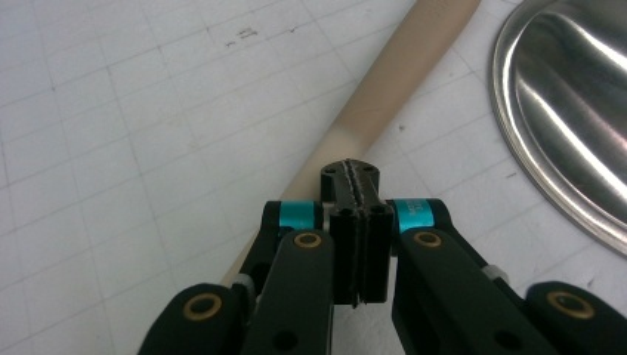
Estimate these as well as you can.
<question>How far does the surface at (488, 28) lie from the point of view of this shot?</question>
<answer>roughly 0.141 metres</answer>
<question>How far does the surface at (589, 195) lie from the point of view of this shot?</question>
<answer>roughly 0.108 metres</answer>
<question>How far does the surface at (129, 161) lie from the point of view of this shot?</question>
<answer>roughly 0.124 metres</answer>
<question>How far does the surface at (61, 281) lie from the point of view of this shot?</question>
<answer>roughly 0.108 metres</answer>
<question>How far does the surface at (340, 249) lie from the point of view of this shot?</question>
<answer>roughly 0.073 metres</answer>
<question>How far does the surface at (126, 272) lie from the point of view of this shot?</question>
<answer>roughly 0.109 metres</answer>
